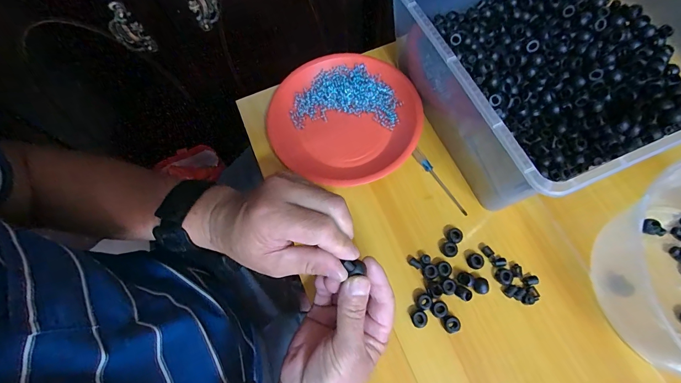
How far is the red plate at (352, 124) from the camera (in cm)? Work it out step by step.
Edges: (266, 117), (424, 117)
Physical span ≈ 21.6 cm
Apparent span = 424 - 266 = 158 px
Focal length ≈ 330 px
Distance from the camera = focal length × physical span / apparent span = 330 × 21.6 / 158 = 45.1 cm
